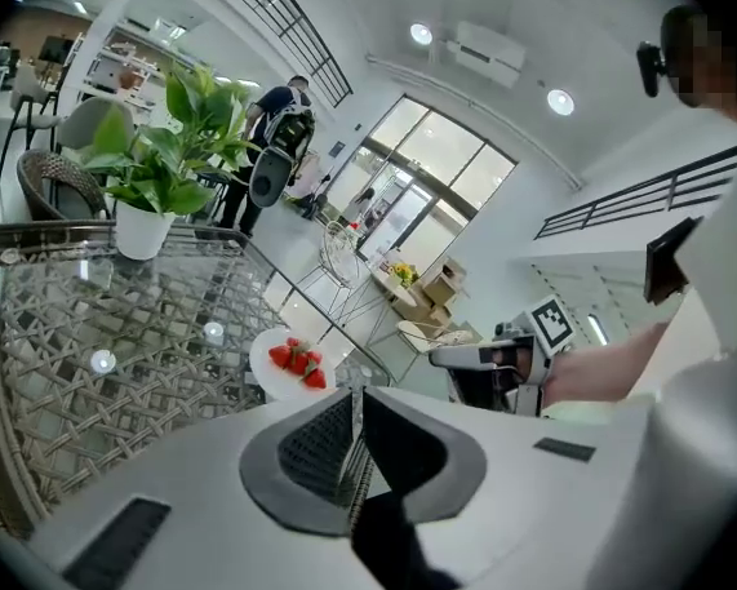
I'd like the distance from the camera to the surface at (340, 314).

Roughly 2.00 m from the viewpoint.

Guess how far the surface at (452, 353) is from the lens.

Around 0.24 m.

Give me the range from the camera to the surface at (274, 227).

Approximately 2.61 m.

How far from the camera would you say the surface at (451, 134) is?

It's roughly 3.77 m from the lens.

